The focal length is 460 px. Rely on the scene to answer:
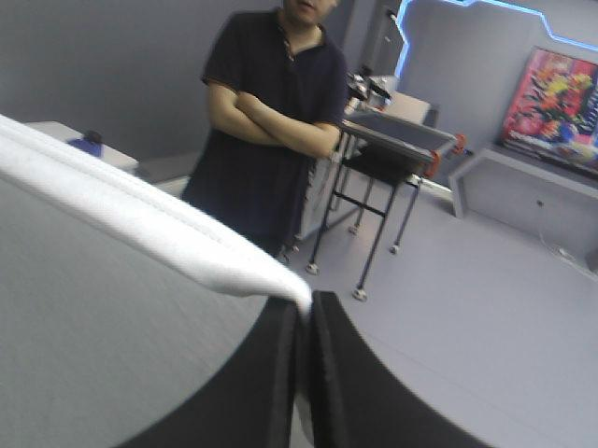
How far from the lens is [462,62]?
122.55 inches

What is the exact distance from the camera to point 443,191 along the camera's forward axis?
10.553 feet

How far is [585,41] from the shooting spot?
2776mm

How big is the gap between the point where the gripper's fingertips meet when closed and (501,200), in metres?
3.043

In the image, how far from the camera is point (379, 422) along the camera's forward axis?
0.066 metres

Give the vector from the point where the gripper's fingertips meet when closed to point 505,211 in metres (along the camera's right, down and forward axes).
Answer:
(1.299, 0.025, 2.787)

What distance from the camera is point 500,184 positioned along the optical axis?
2859mm

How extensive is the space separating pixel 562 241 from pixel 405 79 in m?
1.481

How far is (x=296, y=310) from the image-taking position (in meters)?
0.105

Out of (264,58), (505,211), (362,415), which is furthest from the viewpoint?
(505,211)

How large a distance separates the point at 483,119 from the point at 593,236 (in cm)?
96.9

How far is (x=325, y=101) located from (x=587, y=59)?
238.9 centimetres

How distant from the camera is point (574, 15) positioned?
2.792m

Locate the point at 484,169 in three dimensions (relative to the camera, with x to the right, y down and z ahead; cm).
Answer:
(114.7, -20.3, 285.8)

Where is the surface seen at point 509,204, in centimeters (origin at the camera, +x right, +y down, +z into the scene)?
(131.3, 1.6, 288.5)

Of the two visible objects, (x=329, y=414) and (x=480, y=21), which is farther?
(x=480, y=21)

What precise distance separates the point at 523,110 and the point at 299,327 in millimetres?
3210

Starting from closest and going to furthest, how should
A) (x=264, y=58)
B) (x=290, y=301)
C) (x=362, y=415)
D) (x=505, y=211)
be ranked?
(x=362, y=415) < (x=290, y=301) < (x=264, y=58) < (x=505, y=211)

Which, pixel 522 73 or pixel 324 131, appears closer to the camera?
pixel 324 131

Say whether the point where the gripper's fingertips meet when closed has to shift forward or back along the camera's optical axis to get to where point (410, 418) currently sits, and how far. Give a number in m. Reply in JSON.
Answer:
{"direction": "back", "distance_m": 0.055}

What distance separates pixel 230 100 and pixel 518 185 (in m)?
2.293

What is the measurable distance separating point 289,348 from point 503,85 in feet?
10.805

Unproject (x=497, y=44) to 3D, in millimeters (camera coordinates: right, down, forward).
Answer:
(1286, -1022, 3006)

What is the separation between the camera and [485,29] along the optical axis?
3.034 metres

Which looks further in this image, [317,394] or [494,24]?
[494,24]

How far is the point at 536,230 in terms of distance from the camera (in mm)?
2882
